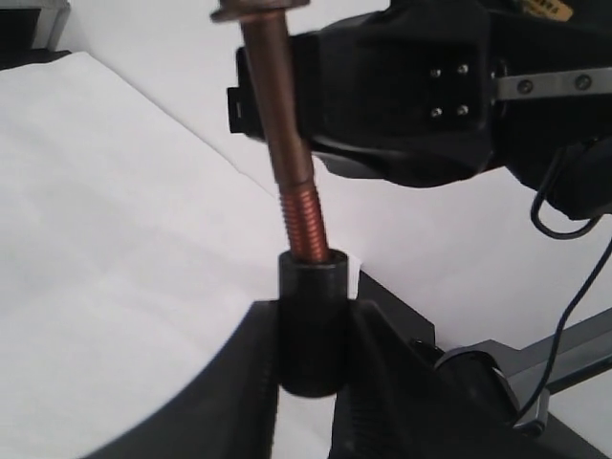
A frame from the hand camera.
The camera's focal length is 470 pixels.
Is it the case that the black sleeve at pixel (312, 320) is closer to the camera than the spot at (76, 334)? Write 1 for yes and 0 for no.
1
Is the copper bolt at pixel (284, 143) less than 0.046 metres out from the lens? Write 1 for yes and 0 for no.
0
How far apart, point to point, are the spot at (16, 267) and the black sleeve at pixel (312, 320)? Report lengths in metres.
0.44 metres
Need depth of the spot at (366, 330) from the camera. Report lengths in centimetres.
10 centimetres
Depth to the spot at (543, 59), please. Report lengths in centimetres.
15 centimetres
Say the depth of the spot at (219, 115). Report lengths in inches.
31 inches
